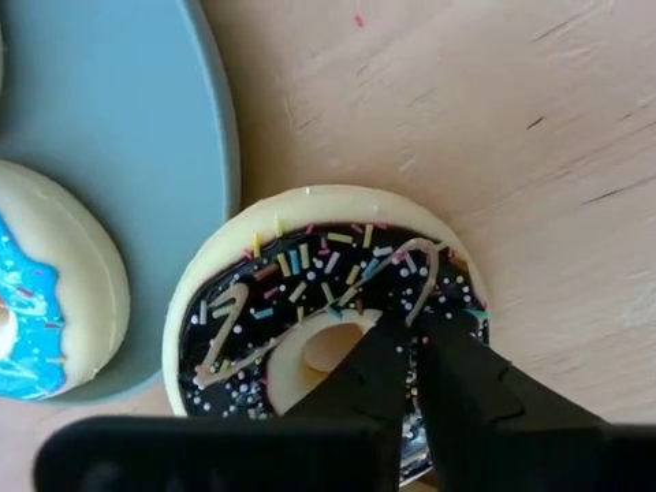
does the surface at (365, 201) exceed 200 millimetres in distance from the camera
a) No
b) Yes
a
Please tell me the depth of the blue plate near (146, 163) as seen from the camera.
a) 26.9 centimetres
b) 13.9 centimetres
b
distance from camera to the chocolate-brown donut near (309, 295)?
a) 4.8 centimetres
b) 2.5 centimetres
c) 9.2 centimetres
c
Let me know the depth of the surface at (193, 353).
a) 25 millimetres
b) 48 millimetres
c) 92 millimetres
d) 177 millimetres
c
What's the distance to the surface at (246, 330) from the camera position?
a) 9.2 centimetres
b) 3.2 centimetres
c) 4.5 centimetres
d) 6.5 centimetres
a
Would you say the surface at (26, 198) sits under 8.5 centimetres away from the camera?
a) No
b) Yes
a
